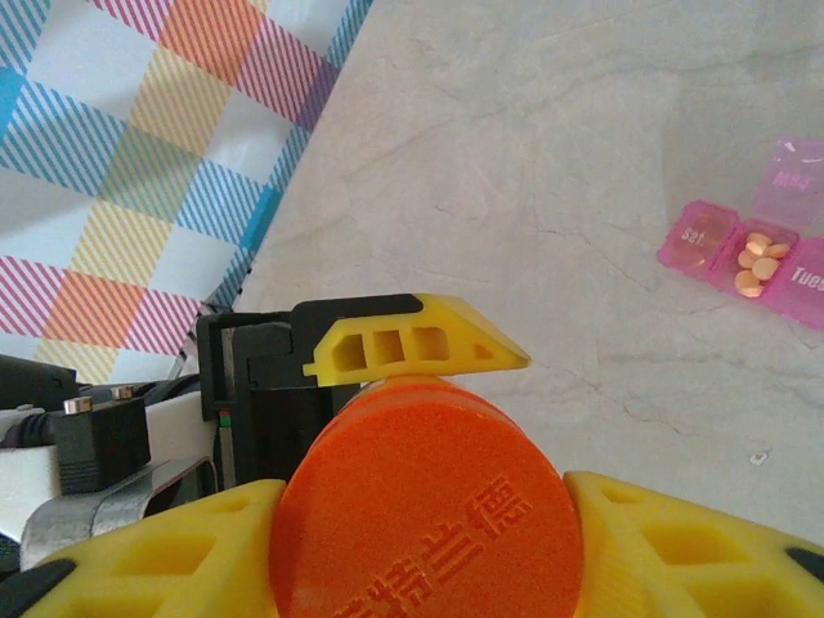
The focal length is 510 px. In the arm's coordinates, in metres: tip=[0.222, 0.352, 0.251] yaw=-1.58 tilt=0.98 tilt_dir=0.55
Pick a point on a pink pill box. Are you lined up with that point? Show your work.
Pink pill box: at (702, 247)
Going straight down, the gripper lands at: (414, 501)
Offset right in the image ≈ 0.031 m
Offset up in the image ≈ 0.120 m
Image right, in the arm's axes = (cos(yaw), sin(yaw)) = (cos(-1.58), sin(-1.58)) = (-0.009, -1.000)
Image up, in the arm's axes = (-sin(yaw), cos(yaw)) = (1.000, -0.009)
Move = offset right × image right + offset up × image up = 0.031 × (-0.009, -1.000) + 0.120 × (1.000, -0.009) = (0.120, -0.032) m
Target = tip + move = (0.222, 0.352) + (0.120, -0.032) = (0.342, 0.320) m
Length of the move = √(0.120² + (-0.032)²) = 0.124 m
Lined up (within 0.02 m)? 0.124 ≥ 0.02, so no
